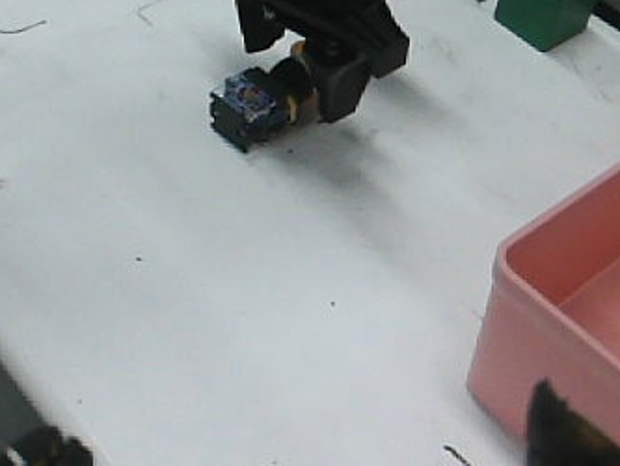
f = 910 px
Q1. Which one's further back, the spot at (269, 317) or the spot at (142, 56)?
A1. spot at (142, 56)

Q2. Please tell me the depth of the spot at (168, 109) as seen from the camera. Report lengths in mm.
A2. 572

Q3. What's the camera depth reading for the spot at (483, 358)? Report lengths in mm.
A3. 436

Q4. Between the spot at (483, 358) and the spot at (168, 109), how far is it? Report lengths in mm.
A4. 257

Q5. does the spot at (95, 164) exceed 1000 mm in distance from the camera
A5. No

